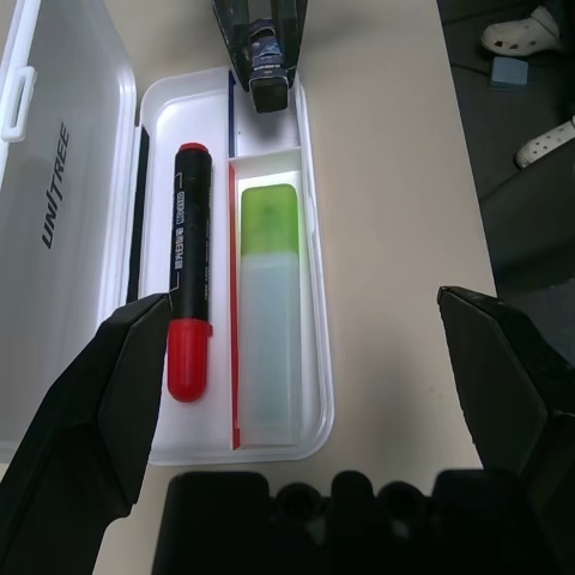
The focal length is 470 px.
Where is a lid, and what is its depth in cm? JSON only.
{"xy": [41, 272], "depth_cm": 15.5}
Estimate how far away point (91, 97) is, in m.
0.20
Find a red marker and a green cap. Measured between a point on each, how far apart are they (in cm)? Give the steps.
Red marker: pixel (189, 252), depth ≈ 21.5 cm
Green cap: pixel (270, 206), depth ≈ 22.3 cm
Offset in the image plane ≈ 4.3 cm
Depth offset = 22.3 - 21.5 = 0.8 cm
Total distance = sqrt(offset in the image plane^2 + depth offset^2) = sqrt(4.3^2 + 0.8^2) = 4.4 cm
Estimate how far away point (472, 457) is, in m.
0.17
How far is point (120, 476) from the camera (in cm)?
8.6
